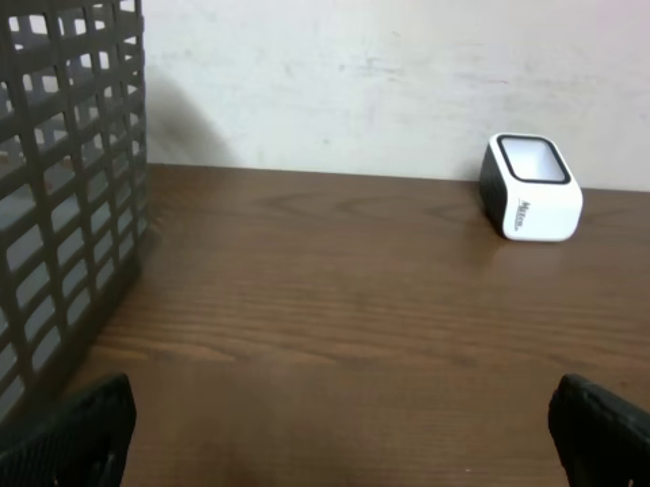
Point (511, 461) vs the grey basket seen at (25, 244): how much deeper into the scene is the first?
4.7 centimetres
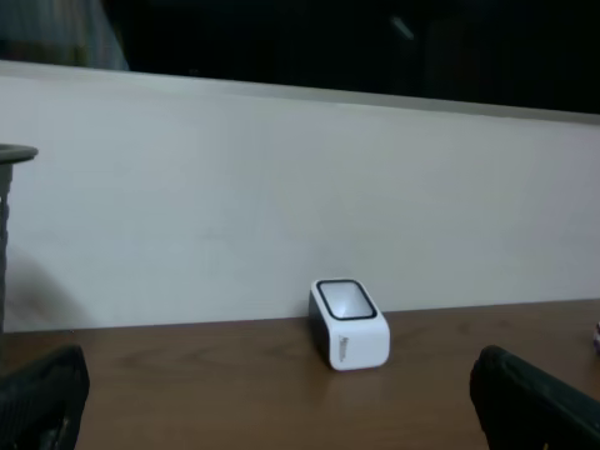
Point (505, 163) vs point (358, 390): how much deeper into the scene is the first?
23.1 centimetres
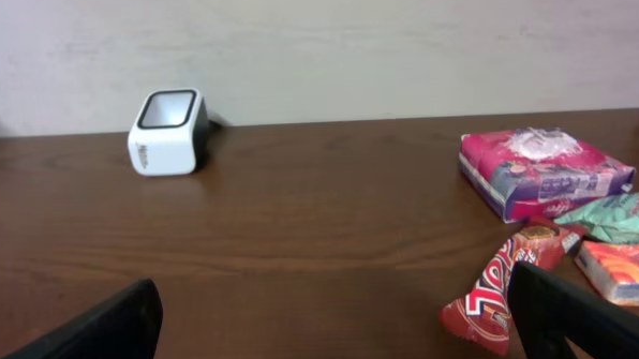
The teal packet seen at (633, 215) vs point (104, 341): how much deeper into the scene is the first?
22.7 centimetres
